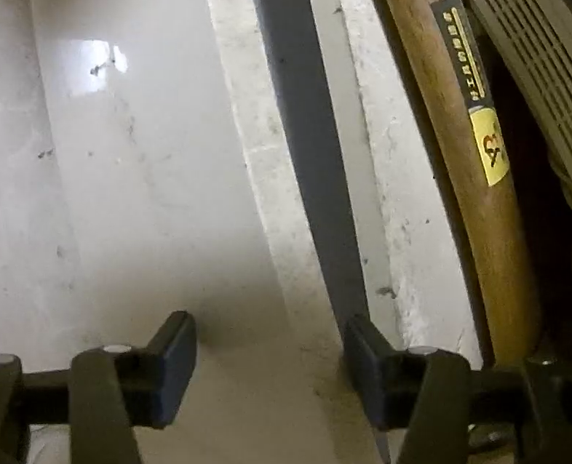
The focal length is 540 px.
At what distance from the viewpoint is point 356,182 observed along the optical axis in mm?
173

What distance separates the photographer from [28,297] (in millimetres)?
177

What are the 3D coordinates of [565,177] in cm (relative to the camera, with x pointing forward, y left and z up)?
(19.7, -11.3, 2.0)

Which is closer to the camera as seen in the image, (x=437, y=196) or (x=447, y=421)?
(x=447, y=421)

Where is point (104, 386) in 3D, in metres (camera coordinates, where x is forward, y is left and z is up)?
(0.080, 0.028, -0.025)

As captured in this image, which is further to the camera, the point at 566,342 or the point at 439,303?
the point at 566,342

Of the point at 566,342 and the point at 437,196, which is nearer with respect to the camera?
the point at 437,196

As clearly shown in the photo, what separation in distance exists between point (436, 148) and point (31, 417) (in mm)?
155

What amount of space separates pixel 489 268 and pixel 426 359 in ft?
0.369

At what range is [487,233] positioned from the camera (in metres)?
0.187

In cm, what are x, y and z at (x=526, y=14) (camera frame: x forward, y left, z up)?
(18.1, -9.3, 8.2)

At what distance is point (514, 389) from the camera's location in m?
0.083

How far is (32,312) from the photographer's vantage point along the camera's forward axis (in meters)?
0.178

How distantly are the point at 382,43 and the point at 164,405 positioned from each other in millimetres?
131

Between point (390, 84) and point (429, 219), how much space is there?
0.163ft

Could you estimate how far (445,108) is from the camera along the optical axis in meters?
0.170

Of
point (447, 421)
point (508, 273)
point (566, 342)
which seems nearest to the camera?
point (447, 421)

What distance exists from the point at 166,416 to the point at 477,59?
5.82 inches

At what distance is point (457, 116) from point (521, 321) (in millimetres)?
92

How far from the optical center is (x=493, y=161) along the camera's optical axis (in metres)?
0.176

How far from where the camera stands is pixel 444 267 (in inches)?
7.64

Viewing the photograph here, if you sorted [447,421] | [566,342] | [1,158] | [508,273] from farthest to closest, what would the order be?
1. [566,342]
2. [508,273]
3. [1,158]
4. [447,421]

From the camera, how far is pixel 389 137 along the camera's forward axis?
173mm
